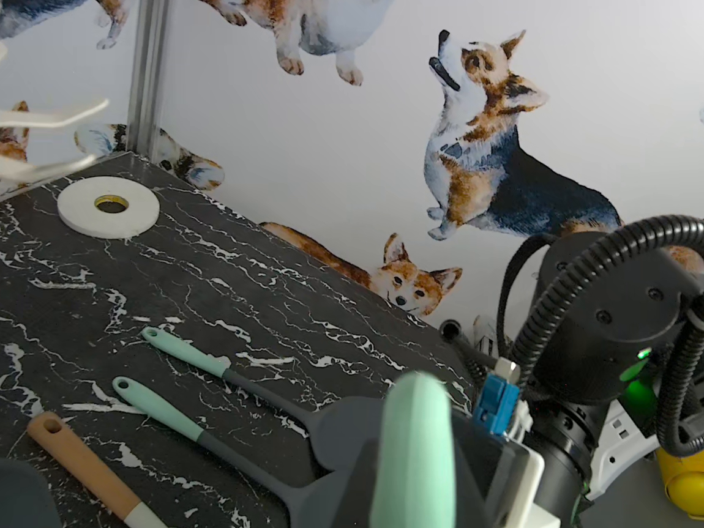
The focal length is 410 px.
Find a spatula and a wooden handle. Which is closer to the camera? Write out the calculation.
Spatula: at (341, 426), depth ≈ 51.5 cm
Wooden handle: at (51, 431), depth ≈ 38.2 cm
Compare the depths: 38.2 < 51.5
Closer to the camera: wooden handle
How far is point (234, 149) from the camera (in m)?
0.735
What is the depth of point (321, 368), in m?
0.568
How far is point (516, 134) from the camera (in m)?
0.613
